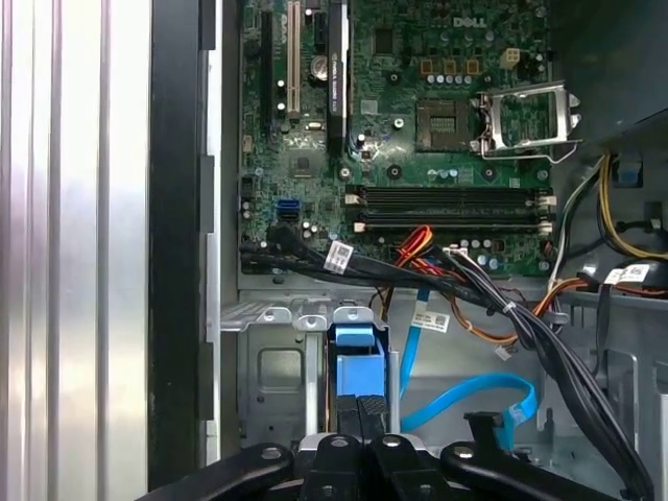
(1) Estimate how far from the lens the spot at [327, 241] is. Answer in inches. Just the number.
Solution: 12.6
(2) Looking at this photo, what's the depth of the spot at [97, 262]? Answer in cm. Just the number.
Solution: 33.5
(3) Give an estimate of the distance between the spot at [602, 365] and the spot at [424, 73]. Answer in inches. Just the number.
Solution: 9.6
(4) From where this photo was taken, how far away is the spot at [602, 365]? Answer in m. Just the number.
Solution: 0.264
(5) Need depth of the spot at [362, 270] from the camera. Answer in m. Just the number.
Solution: 0.249
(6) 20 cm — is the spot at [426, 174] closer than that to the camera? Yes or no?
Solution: no
